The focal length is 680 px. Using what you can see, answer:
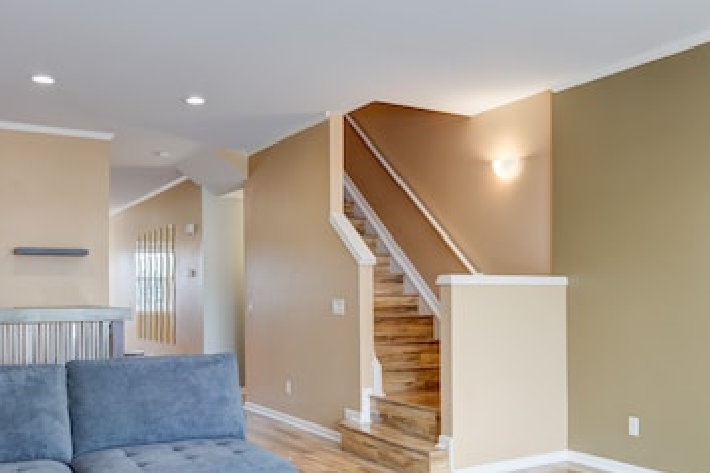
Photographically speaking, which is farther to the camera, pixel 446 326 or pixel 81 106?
pixel 81 106

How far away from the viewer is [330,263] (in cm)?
549

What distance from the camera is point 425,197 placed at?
20.6 ft

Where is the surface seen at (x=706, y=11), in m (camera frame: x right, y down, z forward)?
(1.87, -1.19, 3.64)

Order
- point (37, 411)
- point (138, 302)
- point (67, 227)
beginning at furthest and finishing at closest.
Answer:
point (138, 302)
point (67, 227)
point (37, 411)

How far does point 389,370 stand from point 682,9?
320 centimetres

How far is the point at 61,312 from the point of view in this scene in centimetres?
487

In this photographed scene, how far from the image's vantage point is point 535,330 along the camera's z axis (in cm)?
462

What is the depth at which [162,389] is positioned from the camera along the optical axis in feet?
10.6

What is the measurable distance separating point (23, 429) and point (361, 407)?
8.79 feet

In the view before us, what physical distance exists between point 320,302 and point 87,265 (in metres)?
2.19

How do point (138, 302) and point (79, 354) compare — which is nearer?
point (79, 354)

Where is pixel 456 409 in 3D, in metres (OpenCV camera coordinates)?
(0.65, 1.12, 4.28)

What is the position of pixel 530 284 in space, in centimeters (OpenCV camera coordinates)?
(122, 33, 464)

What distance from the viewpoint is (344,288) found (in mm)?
5288

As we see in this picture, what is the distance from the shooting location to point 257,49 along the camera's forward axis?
415 centimetres

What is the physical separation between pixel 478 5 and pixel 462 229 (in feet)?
8.26

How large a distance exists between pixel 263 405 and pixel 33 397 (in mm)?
3677

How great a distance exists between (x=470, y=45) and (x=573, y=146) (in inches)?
47.2

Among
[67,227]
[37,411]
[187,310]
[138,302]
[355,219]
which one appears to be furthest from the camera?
[138,302]

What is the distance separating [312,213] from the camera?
577 cm

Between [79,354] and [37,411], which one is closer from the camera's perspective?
[37,411]

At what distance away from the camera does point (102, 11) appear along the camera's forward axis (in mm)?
3597
